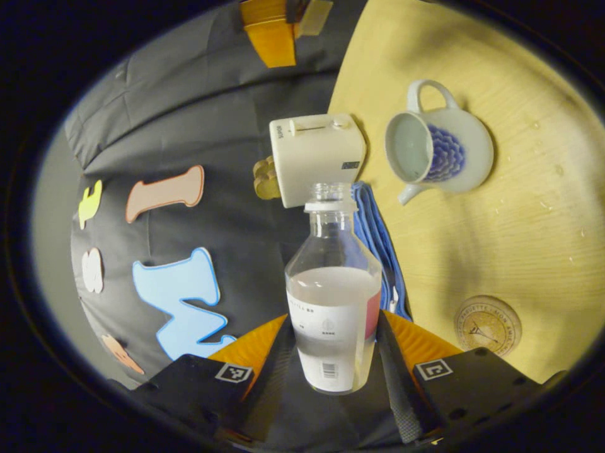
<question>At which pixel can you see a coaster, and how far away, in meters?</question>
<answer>x=487, y=326, 0.109 m</answer>
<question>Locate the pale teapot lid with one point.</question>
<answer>Not in frame.</answer>
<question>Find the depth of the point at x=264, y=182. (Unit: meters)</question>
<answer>0.362 m.</answer>
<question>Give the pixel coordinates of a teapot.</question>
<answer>x=437, y=151</answer>
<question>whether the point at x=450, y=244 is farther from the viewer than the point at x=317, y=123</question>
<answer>Nope.</answer>
